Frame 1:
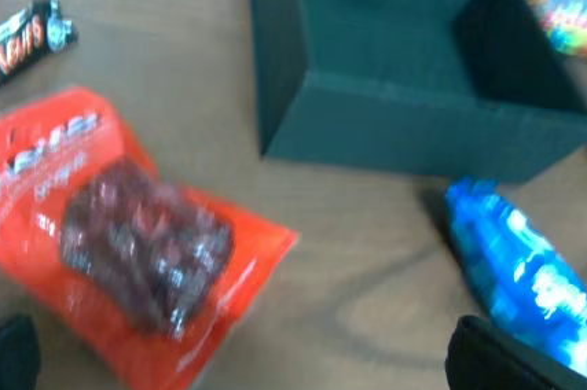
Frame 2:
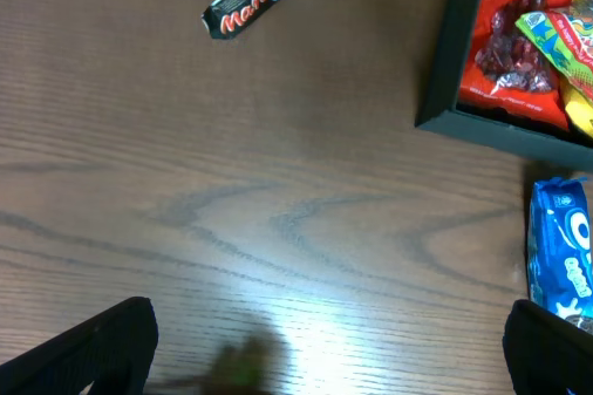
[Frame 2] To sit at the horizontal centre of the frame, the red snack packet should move left.
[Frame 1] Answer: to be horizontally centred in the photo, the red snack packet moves right.
